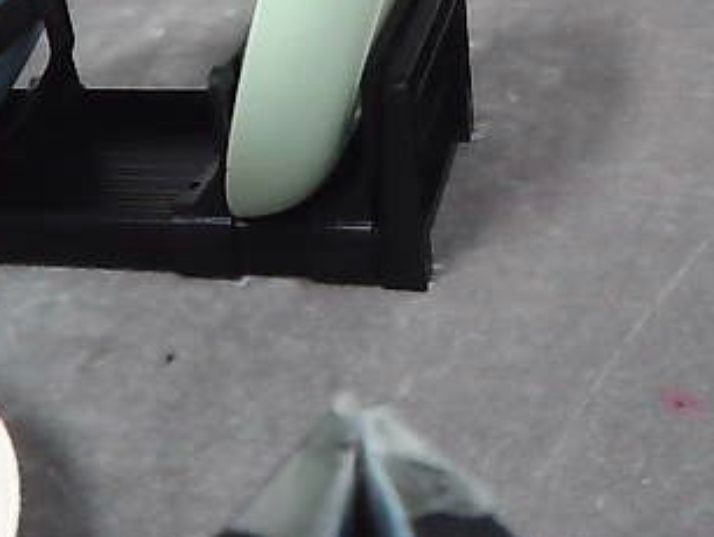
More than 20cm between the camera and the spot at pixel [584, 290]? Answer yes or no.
yes

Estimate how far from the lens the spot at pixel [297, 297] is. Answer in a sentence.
The depth at the spot at pixel [297, 297] is 36cm.

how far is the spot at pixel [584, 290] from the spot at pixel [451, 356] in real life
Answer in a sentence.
The estimated distance from the spot at pixel [584, 290] to the spot at pixel [451, 356] is 5cm.

